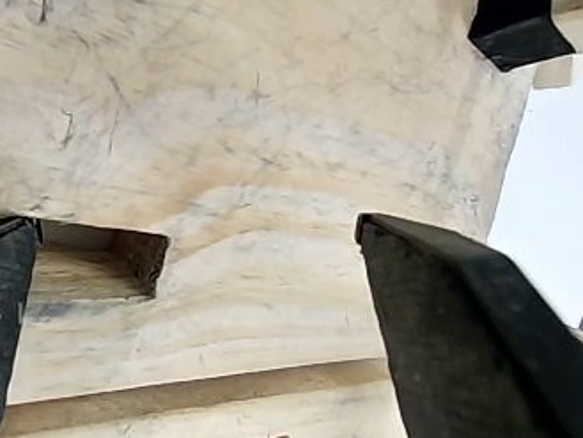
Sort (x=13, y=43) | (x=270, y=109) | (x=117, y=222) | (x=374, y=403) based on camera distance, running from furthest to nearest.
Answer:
(x=374, y=403) > (x=270, y=109) > (x=117, y=222) > (x=13, y=43)

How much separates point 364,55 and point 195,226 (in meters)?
0.064

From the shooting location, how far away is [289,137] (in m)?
0.124

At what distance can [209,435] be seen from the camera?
0.417ft

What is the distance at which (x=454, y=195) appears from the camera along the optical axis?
0.196 metres

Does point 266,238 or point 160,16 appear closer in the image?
point 160,16

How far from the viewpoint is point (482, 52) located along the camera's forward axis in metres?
0.187

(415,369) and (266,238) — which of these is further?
(266,238)

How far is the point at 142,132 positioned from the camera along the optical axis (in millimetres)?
96

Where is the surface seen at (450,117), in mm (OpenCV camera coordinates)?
(50, -33, 182)

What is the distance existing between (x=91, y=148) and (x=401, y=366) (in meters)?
0.062

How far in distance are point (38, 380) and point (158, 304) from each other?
2.7 centimetres

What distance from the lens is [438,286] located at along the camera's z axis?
0.076 meters

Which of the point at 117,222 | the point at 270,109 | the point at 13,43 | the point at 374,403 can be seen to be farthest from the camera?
the point at 374,403

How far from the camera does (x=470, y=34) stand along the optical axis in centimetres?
17.9

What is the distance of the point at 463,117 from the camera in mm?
188

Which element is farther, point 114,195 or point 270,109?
point 270,109

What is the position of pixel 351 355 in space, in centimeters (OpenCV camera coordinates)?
(1.7, 4.1, 16.8)

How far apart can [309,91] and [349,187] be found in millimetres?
32

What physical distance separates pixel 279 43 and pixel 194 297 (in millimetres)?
58

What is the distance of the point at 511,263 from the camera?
75 mm

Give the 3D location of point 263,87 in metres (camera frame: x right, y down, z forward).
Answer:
(-0.006, -0.028, 0.115)

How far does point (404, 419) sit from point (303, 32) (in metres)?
0.080
